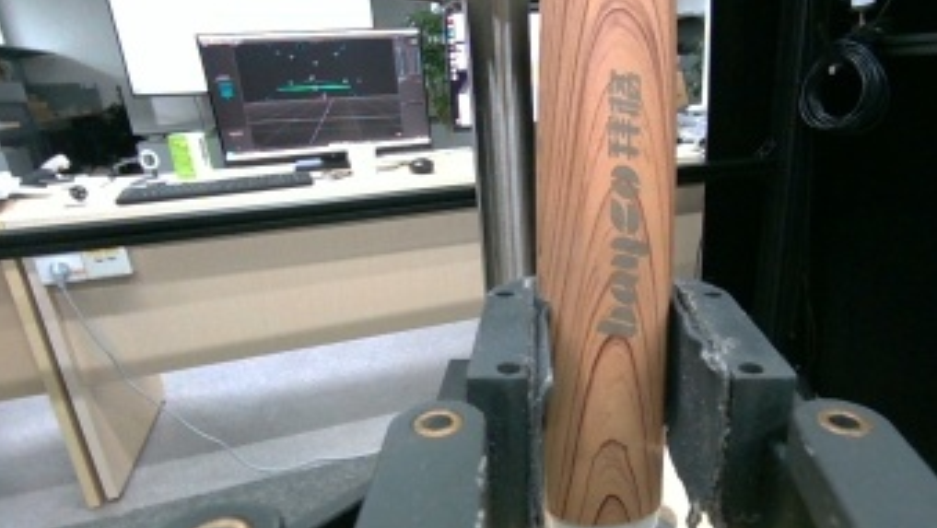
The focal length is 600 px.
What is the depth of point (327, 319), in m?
1.854
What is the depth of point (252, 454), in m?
2.041
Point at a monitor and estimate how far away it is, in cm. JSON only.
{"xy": [316, 92], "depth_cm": 203.8}
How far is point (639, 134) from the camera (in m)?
0.091
